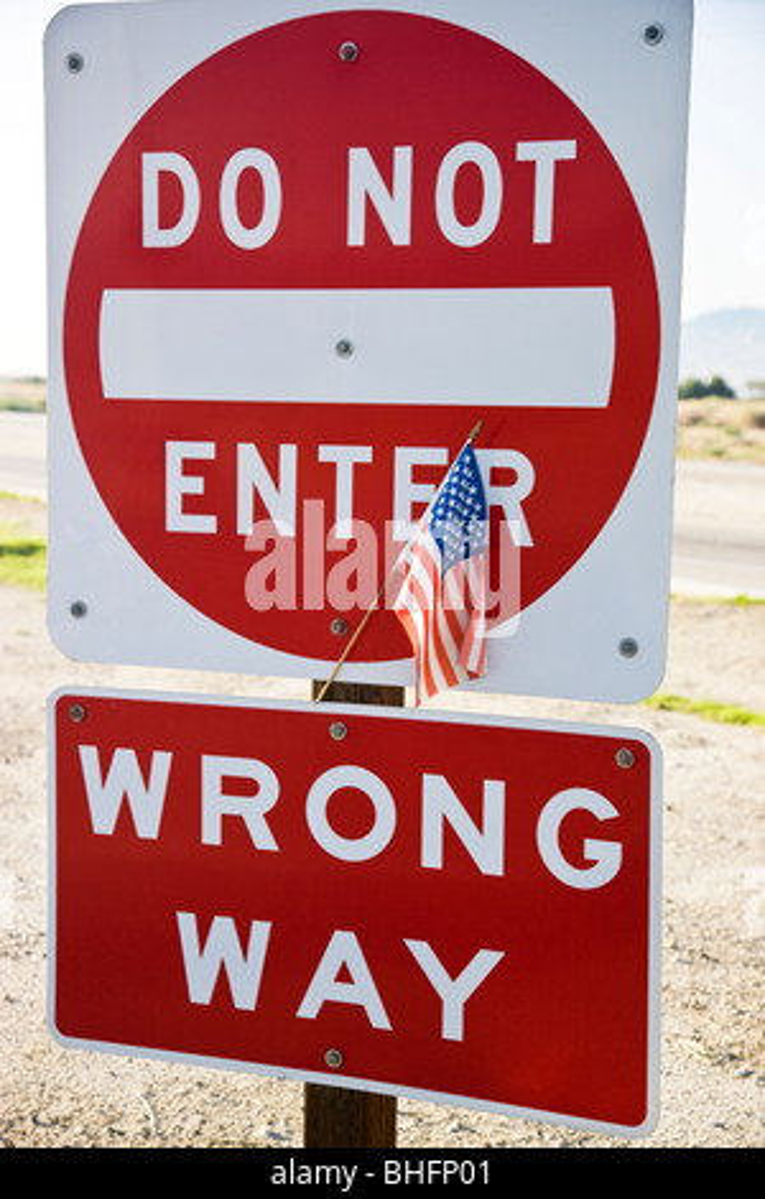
0.4 meters: is the red circle on sign at <314, 253> wider than that?
yep
Roughly how long would you say the white horizontal bar at <376, 335> is in m? Round it.
0.6 meters
What would the small flag on stick at <447, 582> measure tip to tip in m? Round it.
0.3 meters
please estimate depth for the red circle on sign at <314, 253>
Use m. Round it.
2.4 meters
